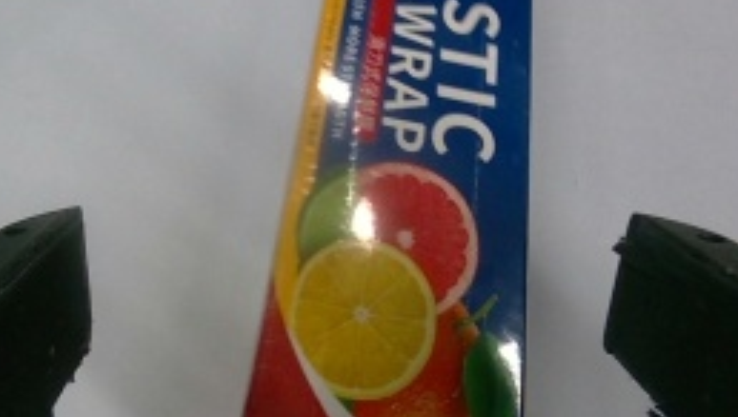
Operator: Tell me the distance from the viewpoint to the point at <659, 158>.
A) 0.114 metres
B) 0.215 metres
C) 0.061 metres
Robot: B
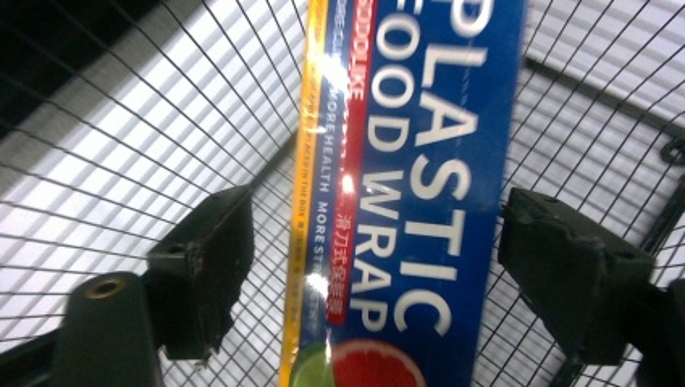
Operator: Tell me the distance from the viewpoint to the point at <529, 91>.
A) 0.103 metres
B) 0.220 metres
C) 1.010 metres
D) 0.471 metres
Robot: B
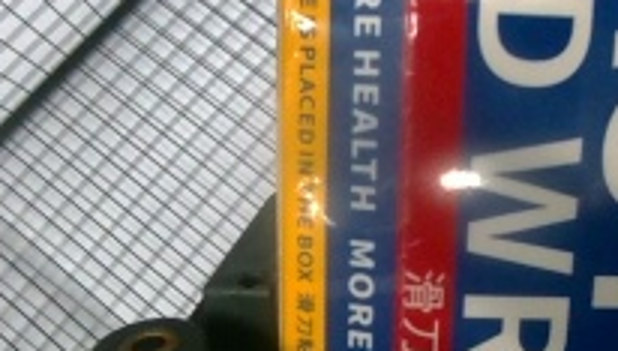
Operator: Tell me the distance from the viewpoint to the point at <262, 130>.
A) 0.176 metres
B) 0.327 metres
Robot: B
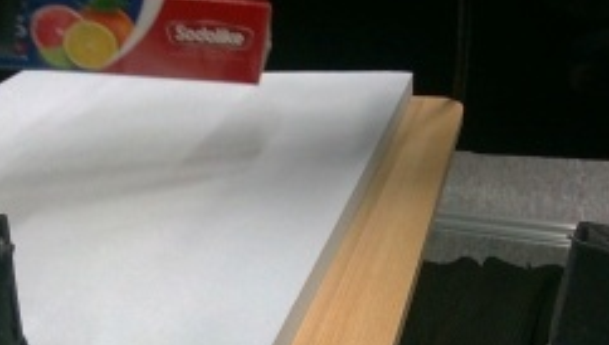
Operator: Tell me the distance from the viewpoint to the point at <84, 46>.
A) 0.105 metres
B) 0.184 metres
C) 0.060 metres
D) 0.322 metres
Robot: D
